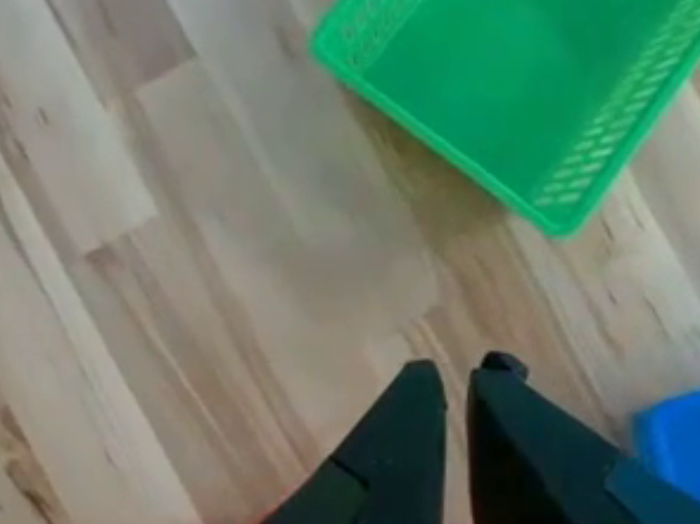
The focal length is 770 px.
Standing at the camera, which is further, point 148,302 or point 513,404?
point 148,302

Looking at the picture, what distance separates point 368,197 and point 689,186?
0.137 meters

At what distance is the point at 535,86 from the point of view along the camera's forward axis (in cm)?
32.2

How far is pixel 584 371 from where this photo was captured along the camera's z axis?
0.316 metres

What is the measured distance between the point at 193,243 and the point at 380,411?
23.8cm

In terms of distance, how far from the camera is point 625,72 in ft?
1.056

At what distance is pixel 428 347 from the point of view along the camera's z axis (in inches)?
12.39

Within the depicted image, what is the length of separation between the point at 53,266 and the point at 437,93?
0.561ft

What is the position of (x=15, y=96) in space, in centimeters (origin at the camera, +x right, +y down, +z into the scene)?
(-13.5, -6.7, 31.7)

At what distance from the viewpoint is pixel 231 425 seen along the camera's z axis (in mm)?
309

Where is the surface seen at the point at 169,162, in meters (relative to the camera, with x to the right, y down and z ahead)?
(-0.073, -0.040, 0.317)

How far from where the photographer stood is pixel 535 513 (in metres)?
0.073

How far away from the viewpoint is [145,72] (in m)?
0.319

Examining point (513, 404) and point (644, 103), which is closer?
point (513, 404)

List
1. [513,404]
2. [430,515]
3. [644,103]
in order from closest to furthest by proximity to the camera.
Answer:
[430,515], [513,404], [644,103]

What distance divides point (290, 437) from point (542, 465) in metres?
0.246

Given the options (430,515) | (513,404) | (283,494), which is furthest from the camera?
(283,494)

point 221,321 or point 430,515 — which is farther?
point 221,321

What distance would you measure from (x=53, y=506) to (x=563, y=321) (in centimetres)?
21.7

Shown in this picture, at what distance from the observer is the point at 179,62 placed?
0.320 metres

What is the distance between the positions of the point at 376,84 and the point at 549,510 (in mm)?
270

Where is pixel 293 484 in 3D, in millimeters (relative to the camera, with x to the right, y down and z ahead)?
(-22, 89, 309)

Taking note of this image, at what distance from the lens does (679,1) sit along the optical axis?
32.3 centimetres
